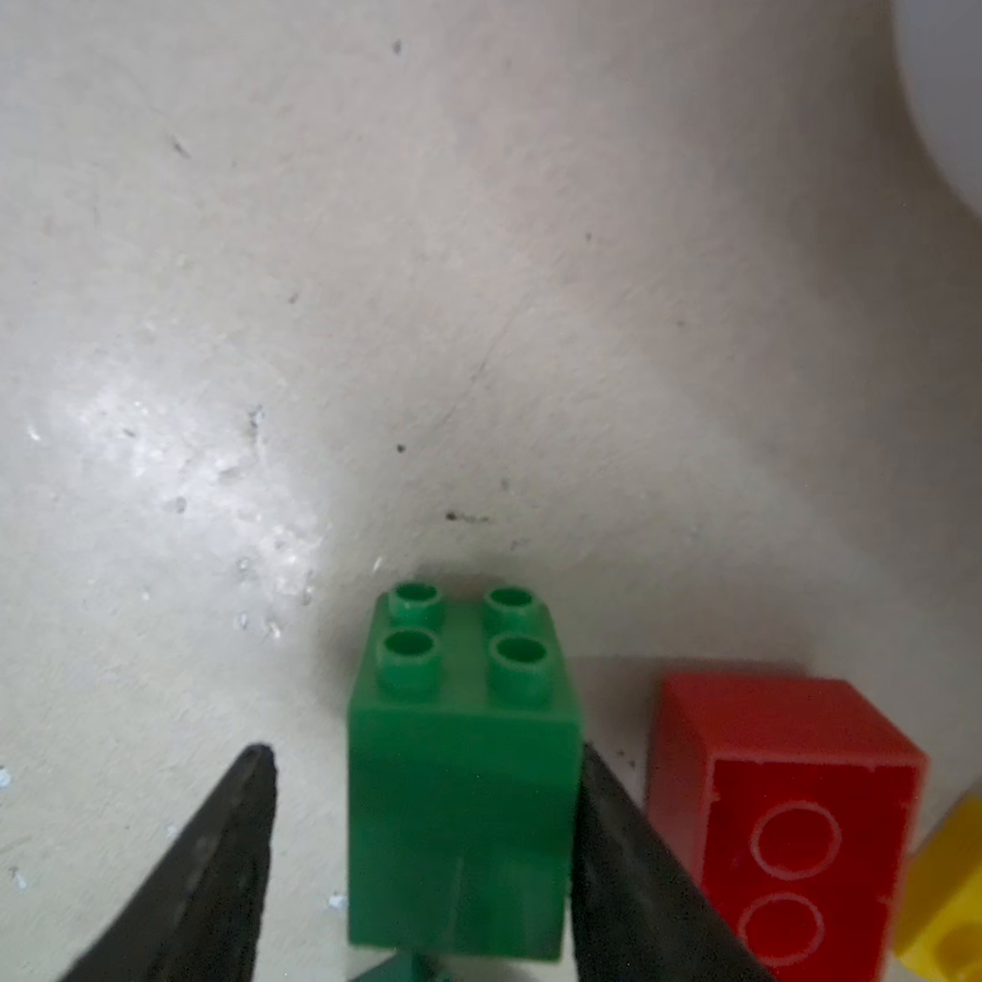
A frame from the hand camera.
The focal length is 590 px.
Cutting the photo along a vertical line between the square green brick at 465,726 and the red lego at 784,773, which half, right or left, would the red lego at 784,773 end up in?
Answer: right
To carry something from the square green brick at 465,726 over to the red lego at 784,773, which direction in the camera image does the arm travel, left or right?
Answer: right
